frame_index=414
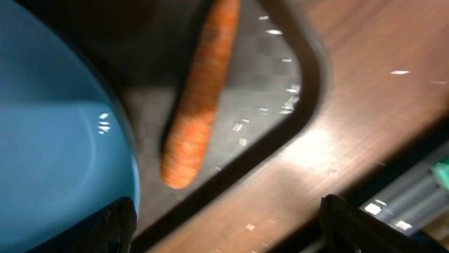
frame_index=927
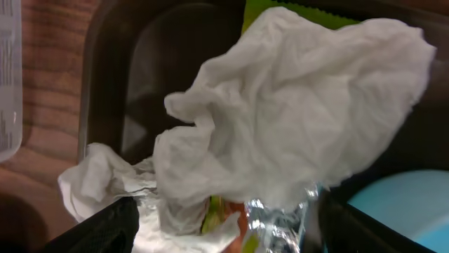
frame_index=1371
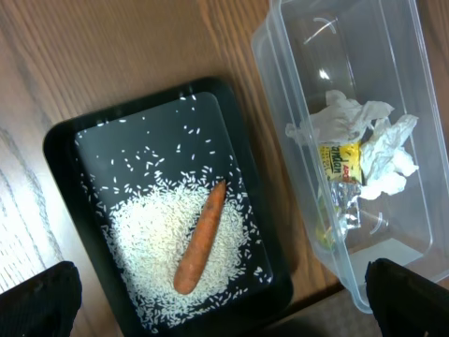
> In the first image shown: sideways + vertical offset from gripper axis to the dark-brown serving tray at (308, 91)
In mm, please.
Right: 58 mm / up: 25 mm.
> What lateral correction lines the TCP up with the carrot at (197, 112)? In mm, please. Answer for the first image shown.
Left: 17 mm.
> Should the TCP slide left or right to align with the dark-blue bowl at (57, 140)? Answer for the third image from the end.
Left.
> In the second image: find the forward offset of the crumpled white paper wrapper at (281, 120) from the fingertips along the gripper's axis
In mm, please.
About 6 mm.
